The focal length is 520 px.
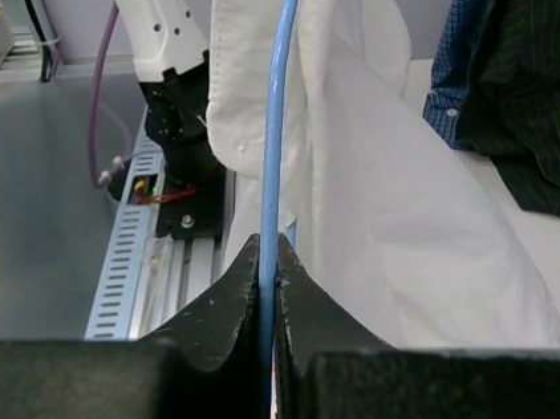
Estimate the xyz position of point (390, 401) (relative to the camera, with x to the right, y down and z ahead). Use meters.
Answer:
(0.007, 0.012, 0.033)

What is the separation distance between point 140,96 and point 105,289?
0.344m

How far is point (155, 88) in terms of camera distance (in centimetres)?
48.6

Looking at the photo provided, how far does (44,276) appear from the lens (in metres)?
0.518

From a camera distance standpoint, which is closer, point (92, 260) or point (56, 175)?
point (92, 260)

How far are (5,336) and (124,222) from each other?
15.7cm

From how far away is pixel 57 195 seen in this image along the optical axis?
0.602 m

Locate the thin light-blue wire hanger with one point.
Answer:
(280, 55)

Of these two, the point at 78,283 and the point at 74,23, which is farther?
the point at 74,23

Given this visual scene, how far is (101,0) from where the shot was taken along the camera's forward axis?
2.465ft

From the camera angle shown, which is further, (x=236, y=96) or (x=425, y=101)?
(x=425, y=101)

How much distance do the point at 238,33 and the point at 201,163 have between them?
409 millimetres

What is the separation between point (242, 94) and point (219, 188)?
40.7 centimetres

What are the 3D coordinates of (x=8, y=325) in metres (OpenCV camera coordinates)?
(-0.248, 0.106, 0.479)

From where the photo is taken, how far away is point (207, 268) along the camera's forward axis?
20.19 inches

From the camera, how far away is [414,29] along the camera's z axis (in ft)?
2.617

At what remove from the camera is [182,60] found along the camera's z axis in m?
0.475

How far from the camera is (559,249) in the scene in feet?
1.652
